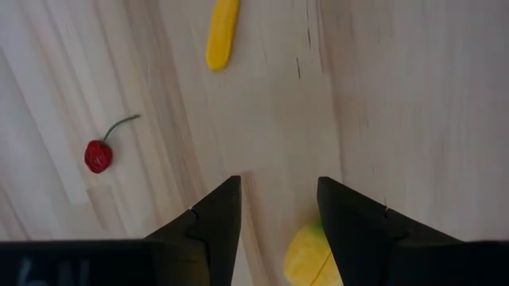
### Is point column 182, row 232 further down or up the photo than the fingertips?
Down.

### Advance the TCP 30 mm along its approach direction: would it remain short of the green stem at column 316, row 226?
Yes.

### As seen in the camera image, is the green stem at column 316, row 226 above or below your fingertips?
Below.

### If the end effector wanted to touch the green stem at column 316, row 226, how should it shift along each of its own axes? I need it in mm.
36 mm right; 73 mm down; 71 mm forward.

